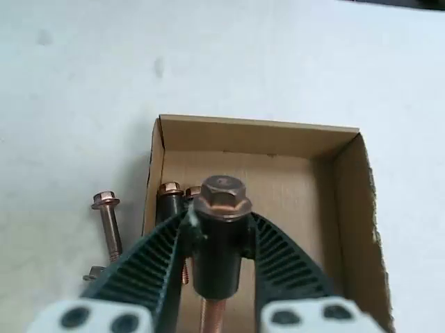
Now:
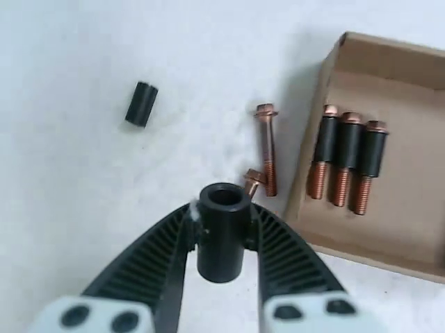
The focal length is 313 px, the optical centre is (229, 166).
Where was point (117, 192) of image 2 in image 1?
out of view
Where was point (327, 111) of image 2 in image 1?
[167, 189]
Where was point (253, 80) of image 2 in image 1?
[91, 172]
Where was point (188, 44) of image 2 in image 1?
[16, 147]
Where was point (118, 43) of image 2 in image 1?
out of view
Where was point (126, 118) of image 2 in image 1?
out of view
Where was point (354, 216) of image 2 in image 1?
hidden
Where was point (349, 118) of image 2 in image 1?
[191, 193]
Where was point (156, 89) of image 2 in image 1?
out of view
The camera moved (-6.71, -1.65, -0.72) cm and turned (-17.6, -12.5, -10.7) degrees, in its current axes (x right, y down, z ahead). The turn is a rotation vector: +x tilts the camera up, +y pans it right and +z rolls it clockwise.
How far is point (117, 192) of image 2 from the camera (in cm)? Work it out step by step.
Same point in image 1: out of view, so can't triangulate
Estimated depth ≈ 27.1 cm
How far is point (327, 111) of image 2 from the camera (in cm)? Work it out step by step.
Same point in image 1: (167, 189)
Lens distortion: small
Without the rotation = (167, 189) rotated by (17.6, 12.5, 10.7) degrees = (241, 86)
Disparity in x = 241 - 327 = -86 px
Pixels from centre = 241 - 229 = 12 px
Depth = (focal length × move right - pixels from centre × move ahead) / disparity = (313 × (-6.71) - 12 × (-0.72)) / (-86) = (-2100.23 - (-8.64)) / (-86) = -2091.59 / (-86) = 24.3 cm
